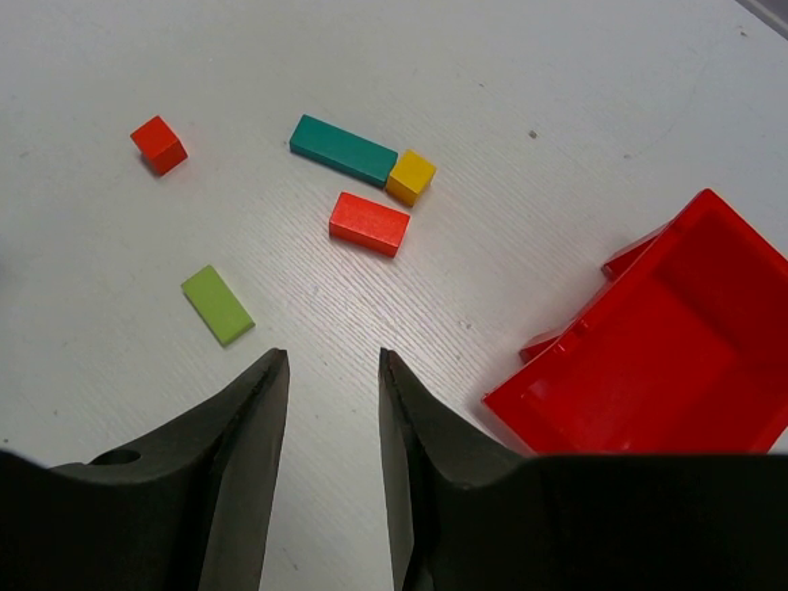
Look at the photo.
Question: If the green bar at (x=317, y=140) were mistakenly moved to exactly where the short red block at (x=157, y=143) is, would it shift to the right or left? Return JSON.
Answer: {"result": "left"}

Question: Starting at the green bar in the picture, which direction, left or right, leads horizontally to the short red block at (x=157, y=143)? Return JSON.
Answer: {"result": "left"}

